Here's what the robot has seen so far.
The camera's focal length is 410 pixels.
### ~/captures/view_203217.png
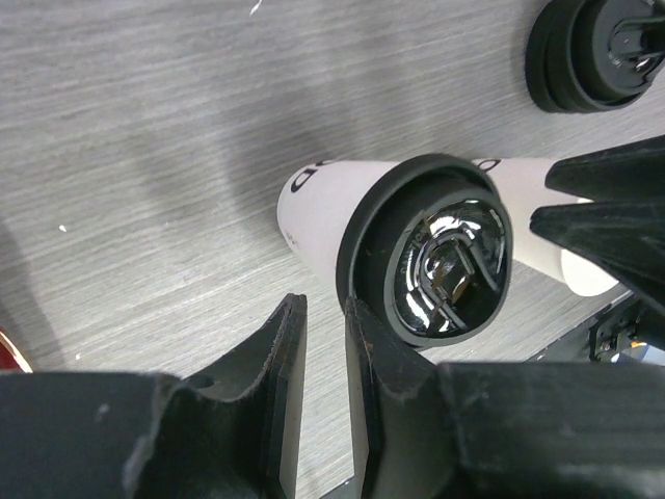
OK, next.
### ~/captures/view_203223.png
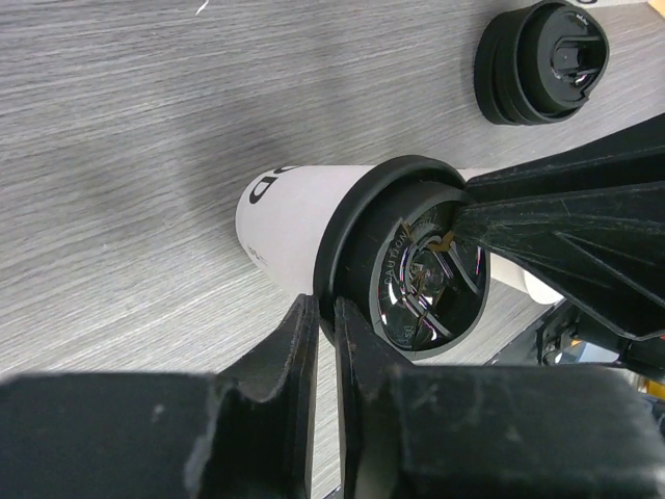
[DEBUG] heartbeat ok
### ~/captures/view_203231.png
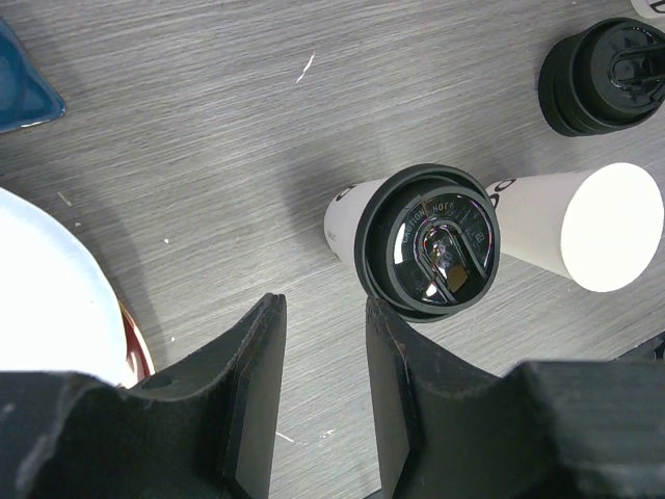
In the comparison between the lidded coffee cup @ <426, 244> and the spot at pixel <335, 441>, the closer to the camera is the lidded coffee cup @ <426, 244>.
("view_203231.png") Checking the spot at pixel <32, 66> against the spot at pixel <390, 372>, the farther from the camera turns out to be the spot at pixel <32, 66>.
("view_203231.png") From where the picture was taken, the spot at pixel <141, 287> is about 28.6 cm away.
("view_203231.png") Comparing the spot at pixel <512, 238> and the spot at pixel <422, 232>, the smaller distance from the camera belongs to the spot at pixel <422, 232>.
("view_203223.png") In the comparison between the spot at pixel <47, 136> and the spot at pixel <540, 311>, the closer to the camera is the spot at pixel <47, 136>.
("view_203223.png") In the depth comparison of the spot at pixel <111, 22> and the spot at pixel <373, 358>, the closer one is the spot at pixel <373, 358>.
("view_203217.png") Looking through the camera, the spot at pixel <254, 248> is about 25.5 cm away.
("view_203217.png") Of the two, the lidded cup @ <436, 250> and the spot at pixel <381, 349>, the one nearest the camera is the spot at pixel <381, 349>.
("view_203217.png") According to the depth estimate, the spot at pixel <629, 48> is 28.8 cm from the camera.
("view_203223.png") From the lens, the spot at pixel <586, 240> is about 13.2 cm away.
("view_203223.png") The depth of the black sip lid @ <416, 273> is 15.5 cm.
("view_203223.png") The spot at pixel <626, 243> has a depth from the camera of 12.5 cm.
